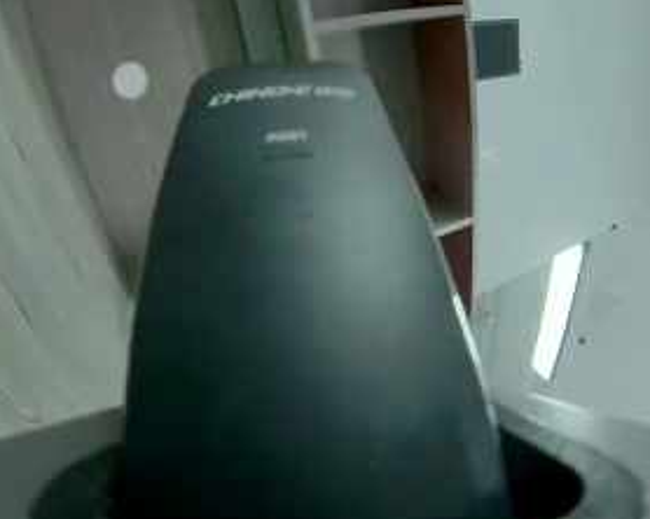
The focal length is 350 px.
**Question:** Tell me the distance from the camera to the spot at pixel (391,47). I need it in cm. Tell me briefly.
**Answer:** 47.4 cm from the camera.

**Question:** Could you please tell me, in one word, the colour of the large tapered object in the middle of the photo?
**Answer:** Black

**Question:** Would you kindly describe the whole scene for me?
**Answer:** A large, smooth, tapered object with pale lettering near its top fills the middle of this indoor view. Behind it are a wood-grained surface and an open shelf unit with reddish-brown inner sides. A pale wall or ceiling and a bright rectangular light appear on the right.

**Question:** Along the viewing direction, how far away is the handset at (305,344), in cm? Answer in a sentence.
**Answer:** It's about 7.9 cm away.

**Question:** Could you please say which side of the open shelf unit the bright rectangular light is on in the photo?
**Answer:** The bright rectangular light is to the right of the open shelf unit.

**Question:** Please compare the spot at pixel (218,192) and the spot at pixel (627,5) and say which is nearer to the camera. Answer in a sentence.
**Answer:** The spot at pixel (218,192) is in front.

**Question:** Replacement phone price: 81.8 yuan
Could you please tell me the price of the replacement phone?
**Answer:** The replacement phone costs 81.8 yuan.

